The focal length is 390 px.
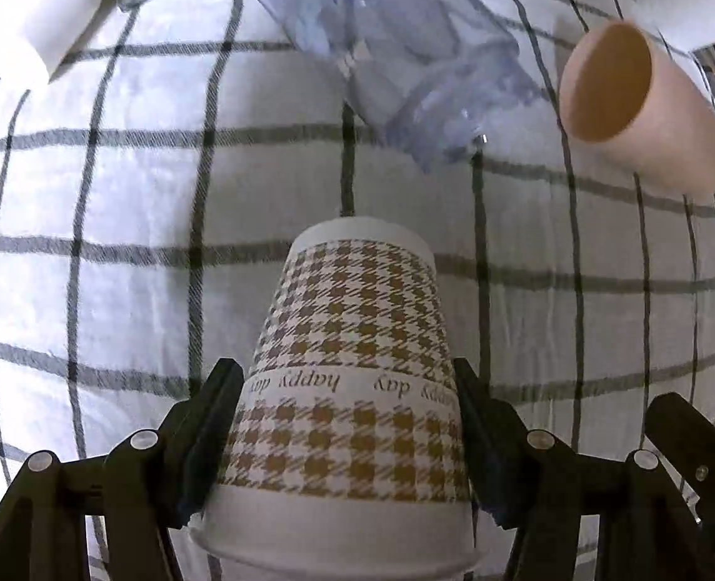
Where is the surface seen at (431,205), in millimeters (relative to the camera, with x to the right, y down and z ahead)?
(32, -36, 162)

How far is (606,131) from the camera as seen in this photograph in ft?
0.50

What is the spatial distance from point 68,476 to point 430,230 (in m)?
0.15

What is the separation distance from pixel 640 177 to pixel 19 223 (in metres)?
0.35

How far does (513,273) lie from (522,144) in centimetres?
6.7

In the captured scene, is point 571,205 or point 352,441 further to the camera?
point 571,205

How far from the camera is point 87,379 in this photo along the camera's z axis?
0.14 metres

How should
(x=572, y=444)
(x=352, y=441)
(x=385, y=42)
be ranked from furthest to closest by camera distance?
1. (x=572, y=444)
2. (x=385, y=42)
3. (x=352, y=441)

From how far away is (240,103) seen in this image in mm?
152

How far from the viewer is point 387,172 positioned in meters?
0.16

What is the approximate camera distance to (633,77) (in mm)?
137

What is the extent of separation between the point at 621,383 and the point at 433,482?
16.8 centimetres

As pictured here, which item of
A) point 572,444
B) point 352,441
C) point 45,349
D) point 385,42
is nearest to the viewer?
point 352,441

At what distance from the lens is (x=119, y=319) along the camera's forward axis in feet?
0.46

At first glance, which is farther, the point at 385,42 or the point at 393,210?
the point at 393,210

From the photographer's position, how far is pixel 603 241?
6.91 inches

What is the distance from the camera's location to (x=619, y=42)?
0.13 metres

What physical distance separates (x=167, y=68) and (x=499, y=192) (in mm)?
172

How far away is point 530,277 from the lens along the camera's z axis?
166 mm

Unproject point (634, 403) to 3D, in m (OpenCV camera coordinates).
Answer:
(0.160, 0.068, 0.173)

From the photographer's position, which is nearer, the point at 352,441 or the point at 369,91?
the point at 352,441

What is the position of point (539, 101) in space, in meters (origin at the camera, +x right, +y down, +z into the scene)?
(0.102, -0.102, 0.176)
